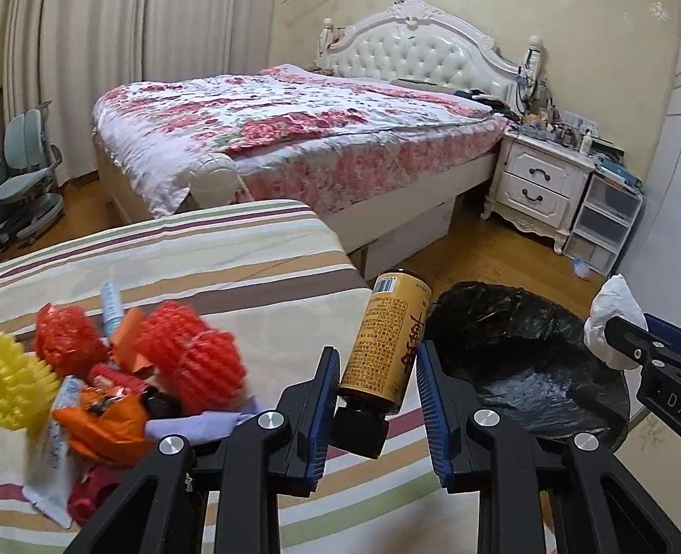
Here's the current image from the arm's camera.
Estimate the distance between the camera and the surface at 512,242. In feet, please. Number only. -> 5.4
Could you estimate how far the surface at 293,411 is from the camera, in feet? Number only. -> 0.3
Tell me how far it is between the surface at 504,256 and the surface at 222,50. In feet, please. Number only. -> 9.2
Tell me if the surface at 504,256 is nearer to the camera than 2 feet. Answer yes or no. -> no
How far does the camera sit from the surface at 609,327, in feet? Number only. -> 0.5
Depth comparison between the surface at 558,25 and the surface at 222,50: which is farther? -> surface at 222,50
